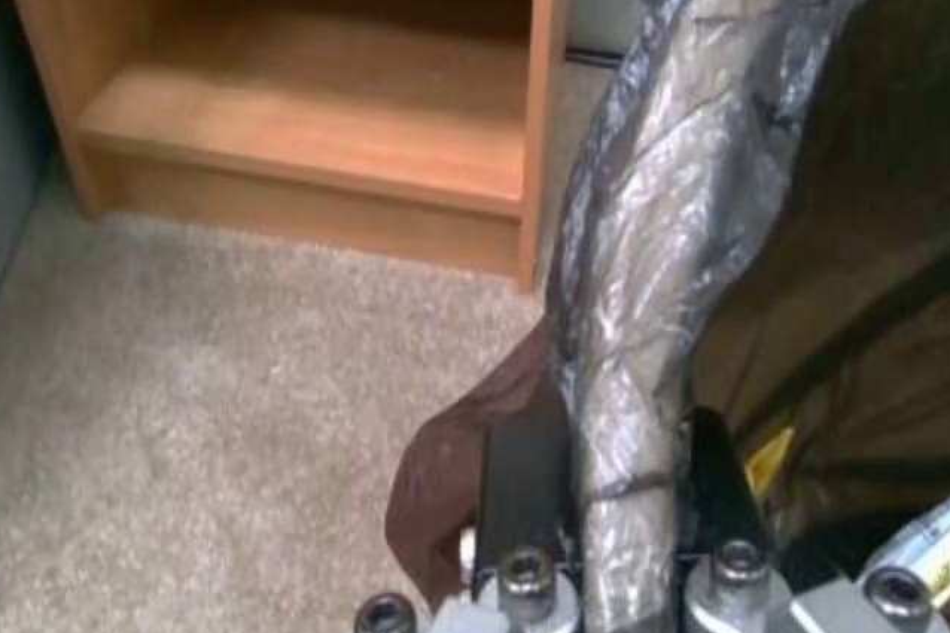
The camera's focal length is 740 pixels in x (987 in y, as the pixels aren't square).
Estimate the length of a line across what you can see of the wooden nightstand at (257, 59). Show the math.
Actual size ≈ 38.5 cm
Opposite edges: (36, 59), (559, 59)
Size in pixels = 559 - 36 = 523 px
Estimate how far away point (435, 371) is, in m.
0.557
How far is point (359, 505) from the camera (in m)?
0.482
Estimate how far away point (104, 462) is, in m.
0.480
